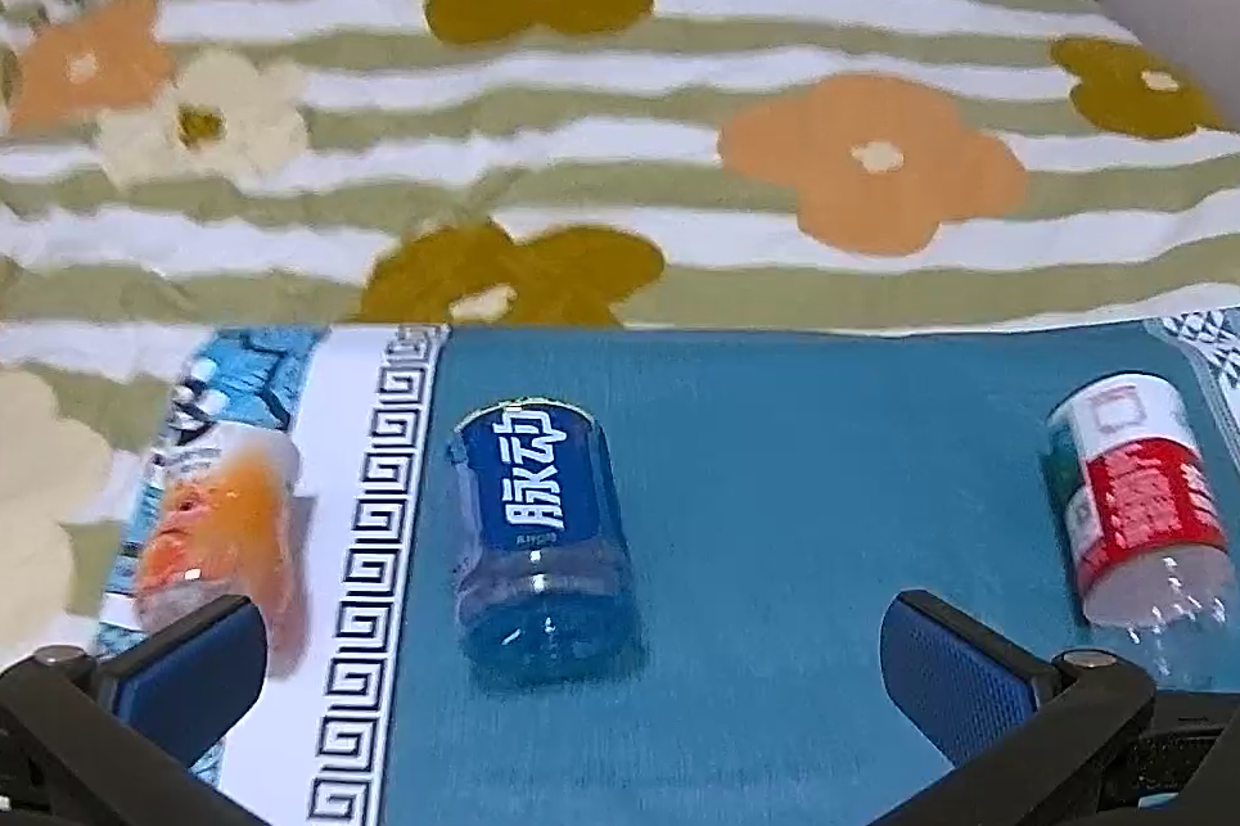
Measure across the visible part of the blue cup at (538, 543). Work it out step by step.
Real size ≈ 5.4 cm
Edges: (462, 554), (623, 531)
Size in the image = √((623 − 462)² + (554 − 531)²) = 163 px
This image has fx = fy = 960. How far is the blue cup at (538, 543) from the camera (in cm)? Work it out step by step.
Distance from the camera = focal length × real size ÷ size in the image = 960 × 5.4 ÷ 163 = 31.8 cm
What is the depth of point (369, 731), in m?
0.33
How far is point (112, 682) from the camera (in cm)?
9.9
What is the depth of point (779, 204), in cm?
80.5
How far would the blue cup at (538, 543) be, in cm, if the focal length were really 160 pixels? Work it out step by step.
Distance from the camera = focal length × real size ÷ size in the image = 160 × 5.4 ÷ 163 = 5.3 cm
